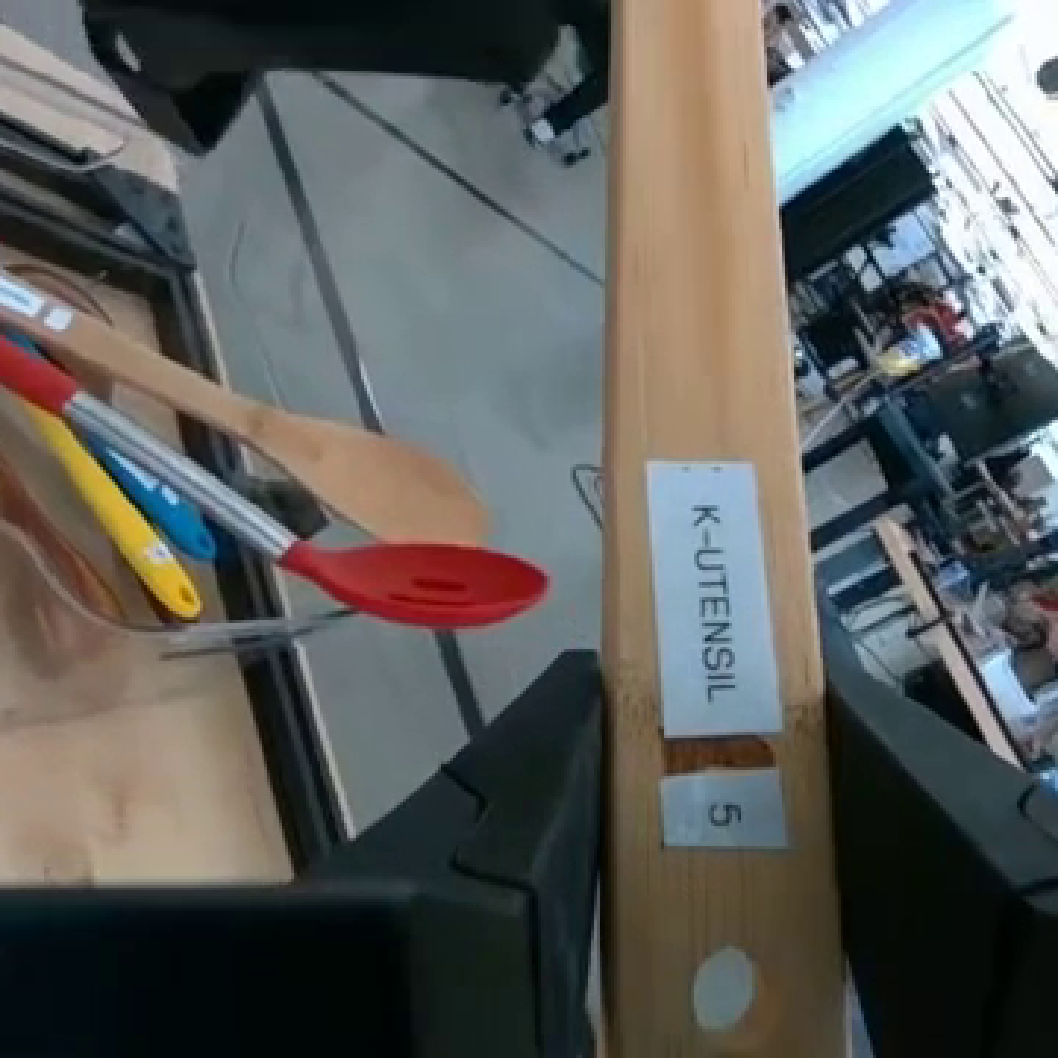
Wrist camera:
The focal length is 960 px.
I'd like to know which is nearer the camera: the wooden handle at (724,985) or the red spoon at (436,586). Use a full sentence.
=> Of the wooden handle at (724,985) and the red spoon at (436,586), the shallower in depth is the wooden handle.
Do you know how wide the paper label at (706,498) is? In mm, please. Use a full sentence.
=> The real width of the paper label at (706,498) is roughly 11 millimetres.
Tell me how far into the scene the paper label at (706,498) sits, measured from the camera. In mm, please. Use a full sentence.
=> The range from the camera to the paper label at (706,498) is 100 millimetres.
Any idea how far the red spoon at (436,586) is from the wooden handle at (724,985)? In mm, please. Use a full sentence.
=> The actual distance between the red spoon at (436,586) and the wooden handle at (724,985) is close to 333 millimetres.
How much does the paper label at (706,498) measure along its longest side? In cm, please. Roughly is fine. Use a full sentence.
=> The actual length of the paper label at (706,498) is close to 3 centimetres.
